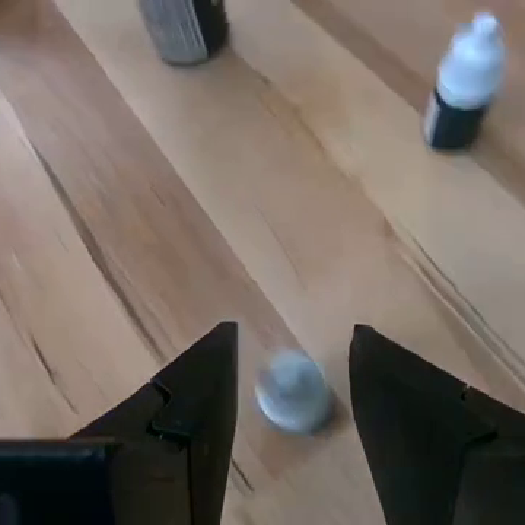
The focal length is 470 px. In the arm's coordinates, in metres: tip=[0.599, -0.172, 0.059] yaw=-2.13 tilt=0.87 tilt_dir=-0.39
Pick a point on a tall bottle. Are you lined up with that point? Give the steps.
Tall bottle: pixel (470, 75)
Spot straight below the gripper: (313, 377)
Offset right in the image ≈ 0.054 m
Offset up in the image ≈ 0.081 m
Image right, in the arm's axes = (cos(yaw), sin(yaw)) = (cos(-2.13), sin(-2.13)) = (-0.531, -0.848)
Image up, in the arm's axes = (-sin(yaw), cos(yaw)) = (0.848, -0.531)
Move = offset right × image right + offset up × image up = 0.054 × (-0.531, -0.848) + 0.081 × (0.848, -0.531) = (0.040, -0.089) m
New position = tip + move = (0.599, -0.172) + (0.040, -0.089) = (0.639, -0.261) m
Distance to move = √(0.040² + (-0.089)²) = 0.098 m
Lined up (within 0.02 m)? 0.098 ≥ 0.02, so no
